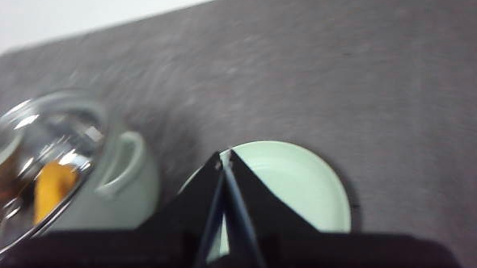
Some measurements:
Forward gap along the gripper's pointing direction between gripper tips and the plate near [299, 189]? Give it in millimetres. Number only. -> 219
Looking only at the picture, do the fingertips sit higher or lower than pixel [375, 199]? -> Higher.
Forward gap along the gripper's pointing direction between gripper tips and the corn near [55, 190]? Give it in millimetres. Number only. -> 246
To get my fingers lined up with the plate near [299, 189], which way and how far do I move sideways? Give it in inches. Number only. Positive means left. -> -3.3
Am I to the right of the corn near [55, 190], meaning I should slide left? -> Yes.
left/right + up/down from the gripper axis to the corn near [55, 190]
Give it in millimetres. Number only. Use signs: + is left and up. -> 200, -196
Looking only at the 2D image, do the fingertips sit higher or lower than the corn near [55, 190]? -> Higher.
